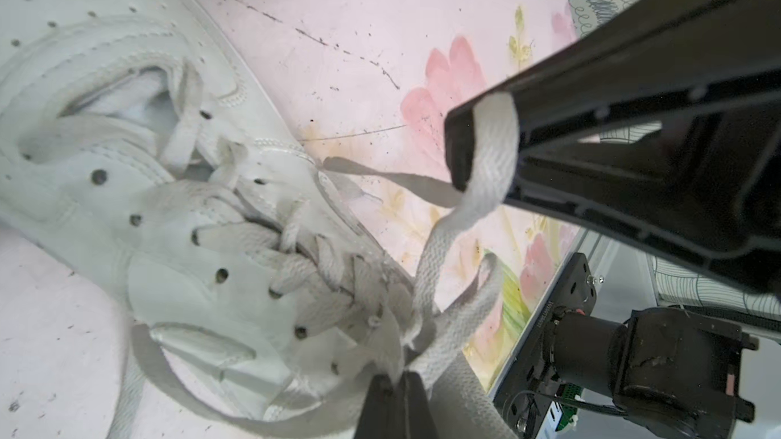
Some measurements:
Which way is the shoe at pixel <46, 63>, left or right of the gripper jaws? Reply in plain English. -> Horizontally, the shoe at pixel <46, 63> is offset from the gripper to the left.
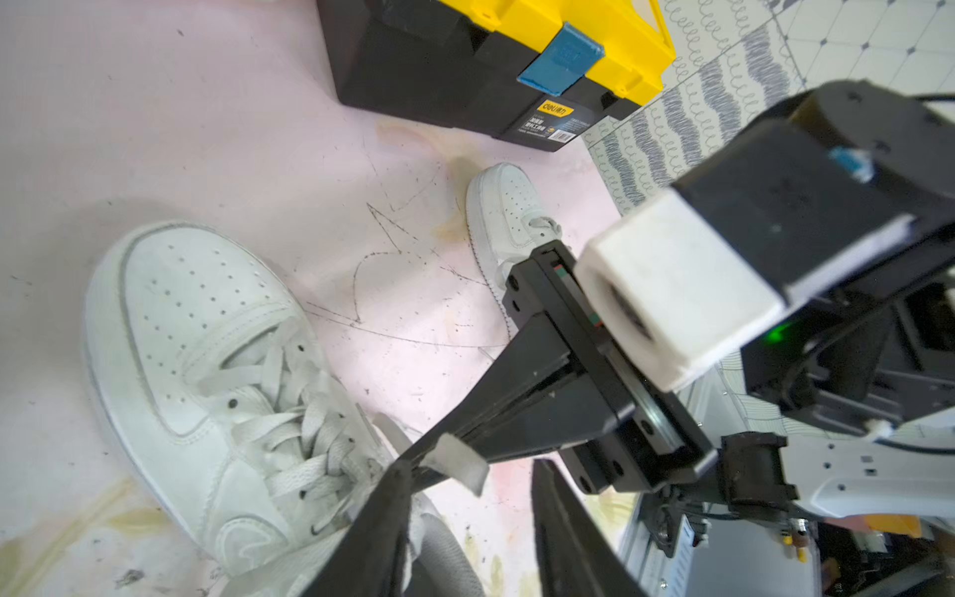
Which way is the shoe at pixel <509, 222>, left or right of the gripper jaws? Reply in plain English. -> Horizontally, the shoe at pixel <509, 222> is offset from the gripper to the right.
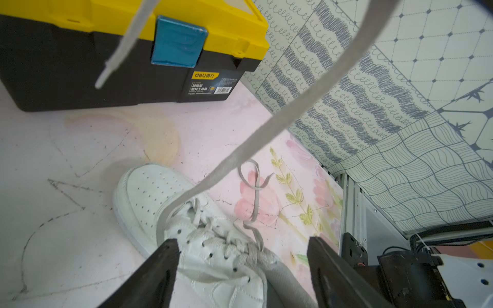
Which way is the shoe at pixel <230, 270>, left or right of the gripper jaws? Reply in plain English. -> Horizontally, the shoe at pixel <230, 270> is offset from the gripper to the left.
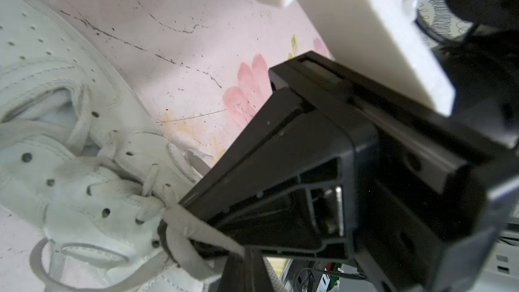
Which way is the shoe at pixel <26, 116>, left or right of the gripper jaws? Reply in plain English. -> Horizontally, the shoe at pixel <26, 116> is offset from the gripper to the left.
